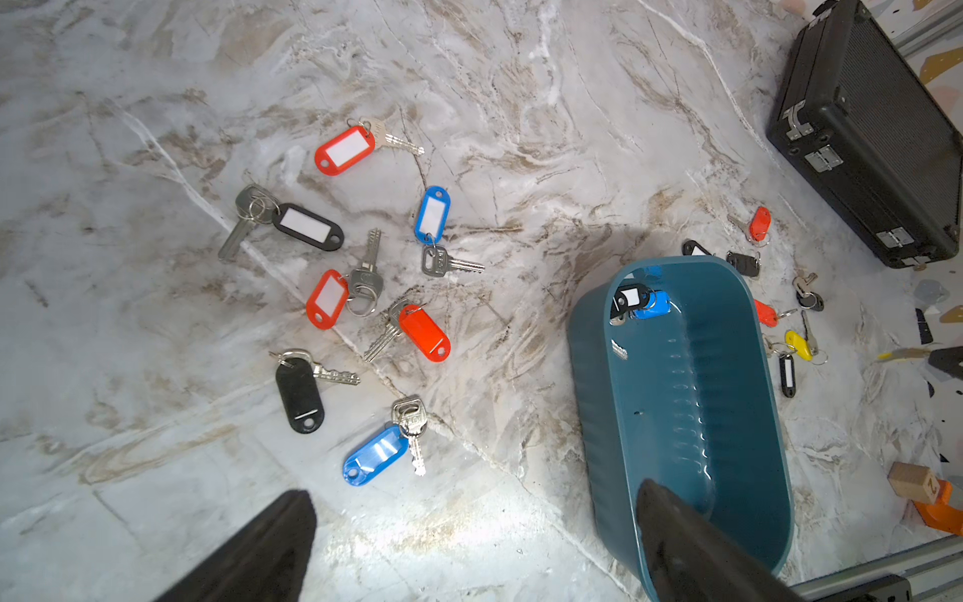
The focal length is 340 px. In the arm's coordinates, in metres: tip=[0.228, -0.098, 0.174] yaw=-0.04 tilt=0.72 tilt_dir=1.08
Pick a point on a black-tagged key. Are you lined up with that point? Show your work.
Black-tagged key: at (296, 374)
Going straight down, the gripper lands at: (397, 424)
Offset right in the picture: about -0.068 m
Offset up in the picture: about 0.033 m
Picture right, in the arm's axes = (cos(yaw), sin(yaw)) = (cos(-0.04), sin(-0.04)) = (0.999, -0.040)
Picture up, in the arm's axes = (-sin(yaw), cos(yaw)) = (0.040, 0.999)
Move = offset right * picture right + offset up * picture up = -0.068 * (0.999, -0.040) + 0.033 * (0.040, 0.999) = (-0.067, 0.036) m
New position = tip + move = (0.228, -0.098) + (-0.067, 0.036) = (0.161, -0.062) m
Length of the move = sqrt((-0.067)^2 + 0.036^2) = 0.076 m
Lined up (within 0.02 m)? 0.076 >= 0.02, so no
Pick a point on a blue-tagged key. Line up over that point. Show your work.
Blue-tagged key: at (386, 448)
Going straight down, the gripper lands at: (397, 424)
Offset right in the picture: about -0.007 m
Offset up in the picture: about -0.015 m
Picture right, in the arm's axes = (cos(yaw), sin(yaw)) = (cos(-0.04), sin(-0.04)) = (0.999, -0.040)
Picture up, in the arm's axes = (-sin(yaw), cos(yaw)) = (0.040, 0.999)
Move = offset right * picture right + offset up * picture up = -0.007 * (0.999, -0.040) + (-0.015) * (0.040, 0.999) = (-0.008, -0.015) m
New position = tip + move = (0.228, -0.098) + (-0.008, -0.015) = (0.220, -0.113) m
Length of the move = sqrt((-0.008)^2 + (-0.015)^2) = 0.017 m
Lined up to begin with (within 0.02 m)? 0.017 < 0.02, so yes
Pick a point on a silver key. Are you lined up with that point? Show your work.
Silver key: at (439, 262)
Going straight down, the gripper lands at: (397, 424)
Offset right in the picture: about 0.028 m
Offset up in the picture: about 0.116 m
Picture right, in the arm's axes = (cos(yaw), sin(yaw)) = (cos(-0.04), sin(-0.04)) = (0.999, -0.040)
Picture up, in the arm's axes = (-sin(yaw), cos(yaw)) = (0.040, 0.999)
Move = offset right * picture right + offset up * picture up = 0.028 * (0.999, -0.040) + 0.116 * (0.040, 0.999) = (0.033, 0.115) m
New position = tip + move = (0.228, -0.098) + (0.033, 0.115) = (0.261, 0.017) m
Length of the move = sqrt(0.033^2 + 0.115^2) = 0.120 m
Lined up (within 0.02 m)? 0.120 >= 0.02, so no
